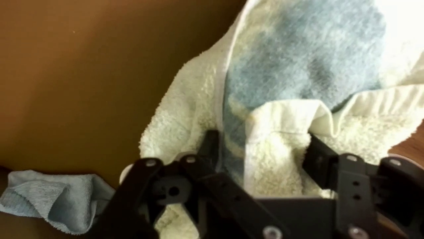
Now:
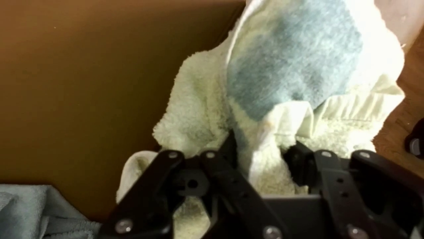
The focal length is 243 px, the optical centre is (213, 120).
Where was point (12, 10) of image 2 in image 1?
[36, 20]
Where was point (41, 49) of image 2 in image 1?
[66, 54]
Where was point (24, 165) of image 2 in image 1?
[70, 158]
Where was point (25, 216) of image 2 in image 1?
[77, 201]
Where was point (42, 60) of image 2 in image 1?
[69, 64]
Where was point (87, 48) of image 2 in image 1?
[105, 47]
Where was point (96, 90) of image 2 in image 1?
[119, 86]
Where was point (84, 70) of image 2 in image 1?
[106, 68]
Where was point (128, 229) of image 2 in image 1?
out of view
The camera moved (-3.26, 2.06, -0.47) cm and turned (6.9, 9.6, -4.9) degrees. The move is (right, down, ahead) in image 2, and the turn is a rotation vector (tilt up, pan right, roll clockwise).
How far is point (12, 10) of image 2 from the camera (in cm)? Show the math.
In image 1: (36, 20)
Lens distortion: small
Without the rotation = (36, 20) rotated by (-6.9, -9.6, 4.9) degrees = (-15, 23)
Shift in x = -15 - 12 = -27 px
Pixels from centre = -15 - 213 = -228 px
Depth = (focal length * move right - pixels from centre * move ahead) / shift = (243 * (-3.26) - (-228) * (-0.47)) / (-27) = (-792.18 - 107.16) / (-27) = -899.34 / (-27) = 33.3 cm
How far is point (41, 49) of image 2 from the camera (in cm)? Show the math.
In image 1: (66, 54)
Lens distortion: small
Without the rotation = (66, 54) rotated by (-6.9, -9.6, 4.9) degrees = (15, 63)
Shift in x = 15 - 41 = -26 px
Pixels from centre = 15 - 213 = -198 px
Depth = (focal length * move right - pixels from centre * move ahead) / shift = (243 * (-3.26) - (-198) * (-0.47)) / (-26) = (-792.18 - 93.06) / (-26) = -885.24 / (-26) = 34.0 cm
